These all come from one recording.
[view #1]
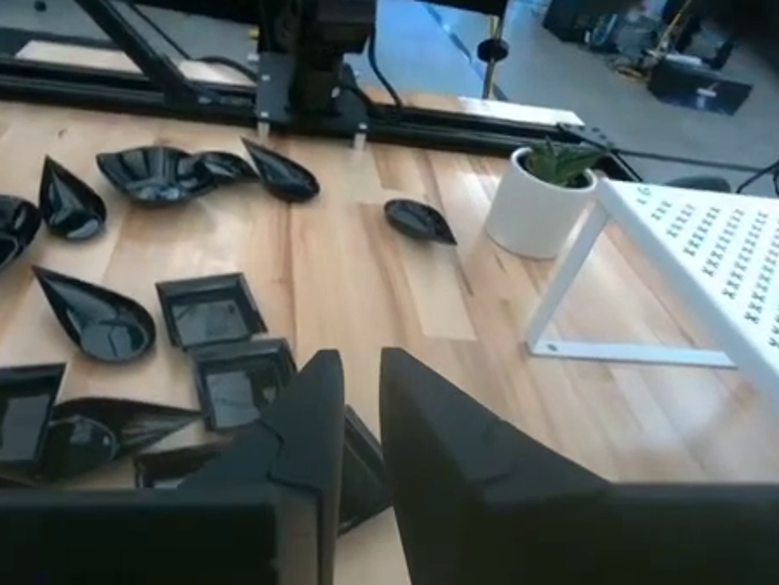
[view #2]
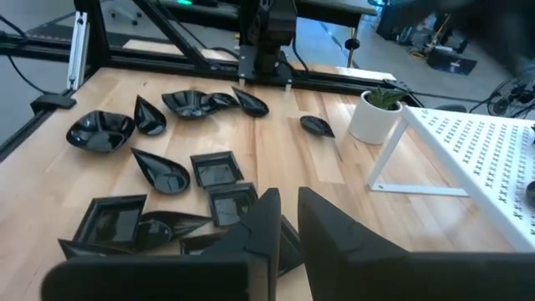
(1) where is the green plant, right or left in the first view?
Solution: Right
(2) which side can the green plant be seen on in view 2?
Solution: Right
